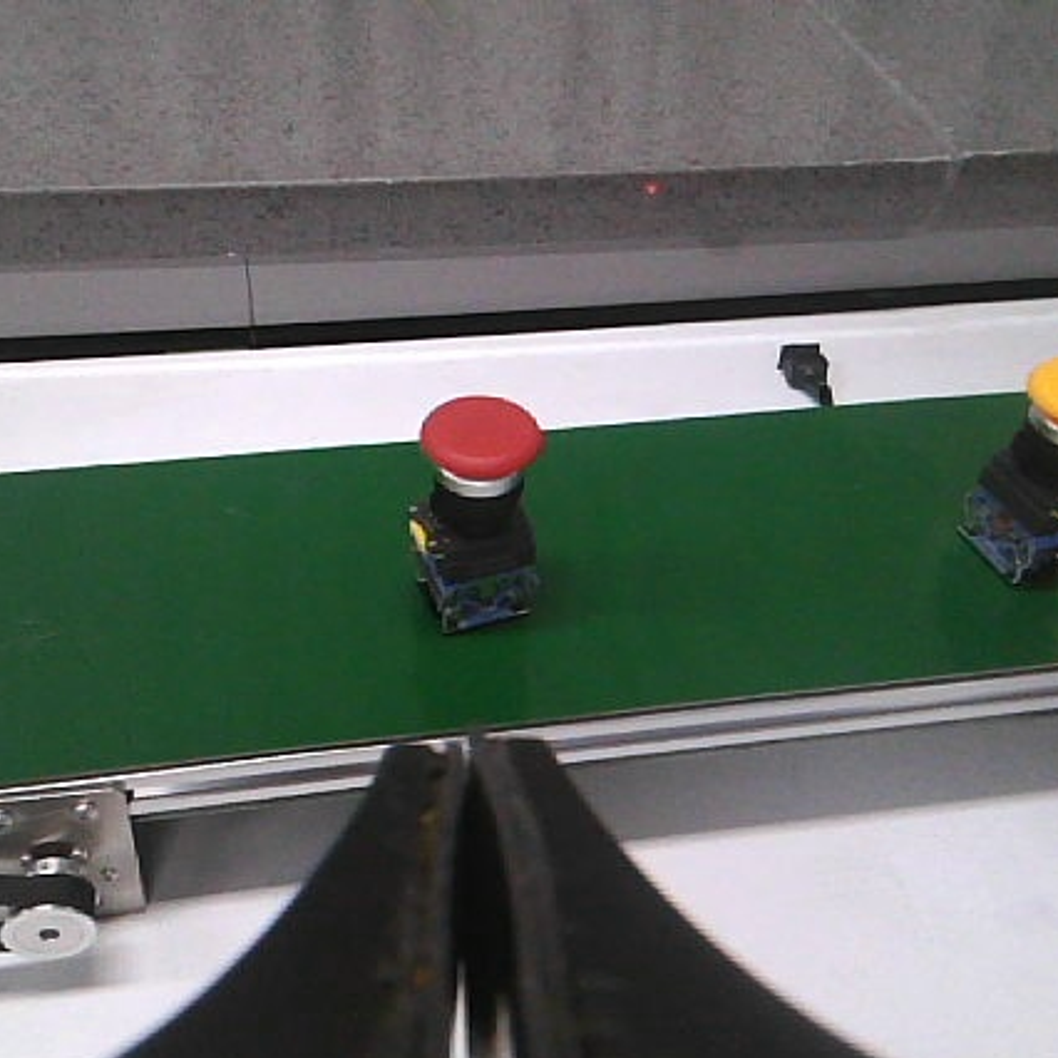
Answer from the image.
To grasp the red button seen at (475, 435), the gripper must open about 4 centimeters.
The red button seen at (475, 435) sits 37 centimeters from the camera.
